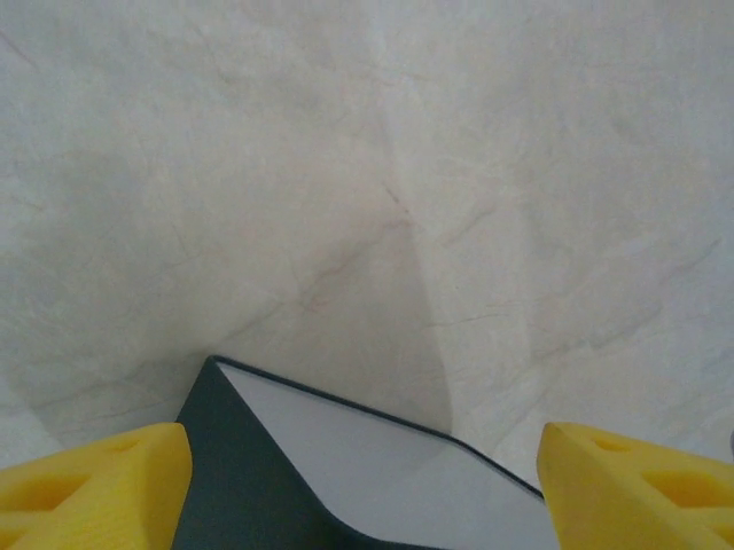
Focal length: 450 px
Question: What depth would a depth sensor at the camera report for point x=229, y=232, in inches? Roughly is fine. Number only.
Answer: 7

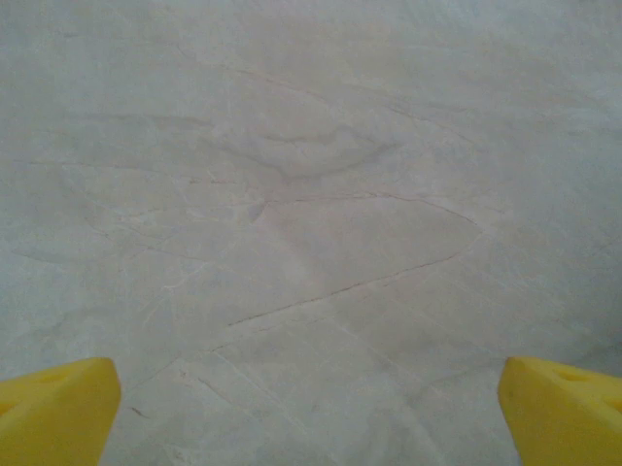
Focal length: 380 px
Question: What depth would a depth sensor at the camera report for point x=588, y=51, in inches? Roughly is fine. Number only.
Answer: 10

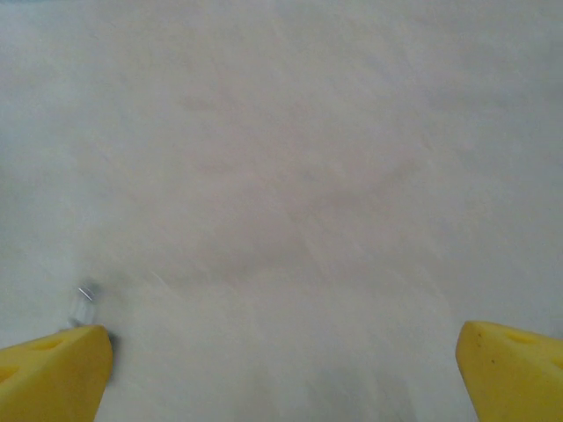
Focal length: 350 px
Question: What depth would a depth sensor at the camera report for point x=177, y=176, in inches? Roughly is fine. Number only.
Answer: 10

